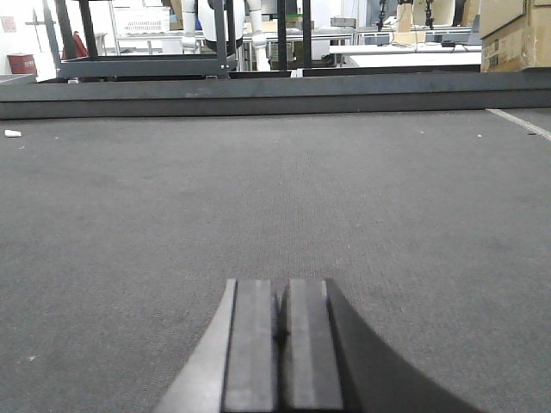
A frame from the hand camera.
farther item, pixel column 449, row 177 vs the cardboard box near column 515, row 35:
the cardboard box near column 515, row 35
farther item, pixel column 127, row 391 vs pixel column 40, row 114:
pixel column 40, row 114
farther item, pixel column 182, row 182 vs pixel column 450, row 236:
pixel column 182, row 182
farther item, pixel column 221, row 243 vs pixel column 320, row 385:
pixel column 221, row 243
distance from pixel column 182, row 182 to the cardboard box near column 515, row 35:
784 mm
Distance (pixel column 40, row 114, pixel column 450, row 236):
923 mm
